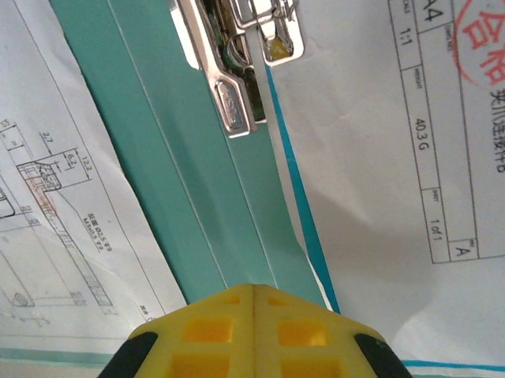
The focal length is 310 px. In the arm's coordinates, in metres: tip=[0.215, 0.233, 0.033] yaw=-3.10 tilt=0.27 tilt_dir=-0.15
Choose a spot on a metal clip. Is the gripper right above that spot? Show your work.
Metal clip: at (237, 87)
Where the gripper would land: (268, 263)
Gap right in the image ≈ -0.009 m
Gap up in the image ≈ 0.060 m
Image right, in the arm's axes = (cos(yaw), sin(yaw)) = (cos(-3.10), sin(-3.10)) = (-0.999, -0.042)
Image up, in the arm's axes = (-sin(yaw), cos(yaw)) = (0.042, -0.999)
Move = gap right × image right + gap up × image up = -0.009 × (-0.999, -0.042) + 0.060 × (0.042, -0.999) = (0.012, -0.060) m
Target = tip + move = (0.215, 0.233) + (0.012, -0.060) = (0.227, 0.173) m
Distance to move = √(0.012² + (-0.060)²) = 0.061 m
Lined up (within 0.02 m)? 0.061 ≥ 0.02, so no
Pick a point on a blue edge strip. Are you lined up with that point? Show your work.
Blue edge strip: at (304, 213)
Where the gripper would land: (268, 263)
Gap right in the image ≈ 0.010 m
Gap up in the image ≈ 0.023 m
Image right, in the arm's axes = (cos(yaw), sin(yaw)) = (cos(-3.10), sin(-3.10)) = (-0.999, -0.042)
Image up, in the arm's axes = (-sin(yaw), cos(yaw)) = (0.042, -0.999)
Move = gap right × image right + gap up × image up = 0.010 × (-0.999, -0.042) + 0.023 × (0.042, -0.999) = (-0.009, -0.023) m
Target = tip + move = (0.215, 0.233) + (-0.009, -0.023) = (0.206, 0.210) m
Distance to move = √((-0.009)² + (-0.023)²) = 0.025 m
Lined up (within 0.02 m)? 0.025 ≥ 0.02, so no
